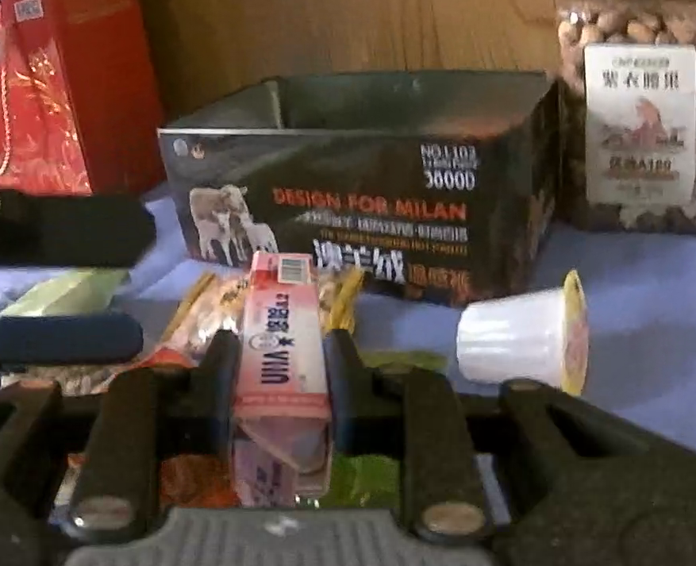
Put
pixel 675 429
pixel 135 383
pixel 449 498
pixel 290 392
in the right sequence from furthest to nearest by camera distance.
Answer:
pixel 675 429
pixel 290 392
pixel 135 383
pixel 449 498

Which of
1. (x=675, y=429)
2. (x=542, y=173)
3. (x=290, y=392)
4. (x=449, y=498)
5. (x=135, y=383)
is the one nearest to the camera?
(x=449, y=498)

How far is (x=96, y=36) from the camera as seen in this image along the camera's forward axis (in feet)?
1.284

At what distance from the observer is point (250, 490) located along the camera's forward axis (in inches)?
4.30

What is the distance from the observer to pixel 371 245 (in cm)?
28.0

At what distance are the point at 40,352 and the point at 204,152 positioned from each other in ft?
0.514

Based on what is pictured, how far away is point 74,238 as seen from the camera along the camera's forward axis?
0.397 feet

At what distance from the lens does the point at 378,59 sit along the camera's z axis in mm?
422

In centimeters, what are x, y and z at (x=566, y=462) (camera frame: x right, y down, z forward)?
(2.8, 2.3, 6.9)

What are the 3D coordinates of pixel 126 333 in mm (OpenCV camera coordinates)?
(-77, 19, 198)

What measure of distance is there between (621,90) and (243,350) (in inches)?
9.88

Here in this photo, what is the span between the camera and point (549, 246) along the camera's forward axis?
0.313 metres

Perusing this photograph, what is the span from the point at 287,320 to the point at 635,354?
6.31 inches

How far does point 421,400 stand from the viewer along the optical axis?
90 millimetres

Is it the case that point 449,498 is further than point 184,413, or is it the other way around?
point 184,413

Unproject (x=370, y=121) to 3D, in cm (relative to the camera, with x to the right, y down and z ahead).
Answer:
(1.6, -10.5, 38.1)

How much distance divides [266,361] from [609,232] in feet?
0.841

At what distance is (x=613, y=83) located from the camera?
0.902 feet

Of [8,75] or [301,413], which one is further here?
[8,75]

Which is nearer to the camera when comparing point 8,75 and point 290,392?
point 290,392

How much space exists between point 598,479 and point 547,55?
0.375 m

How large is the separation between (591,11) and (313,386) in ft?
0.867

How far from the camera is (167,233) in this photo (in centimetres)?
38.7
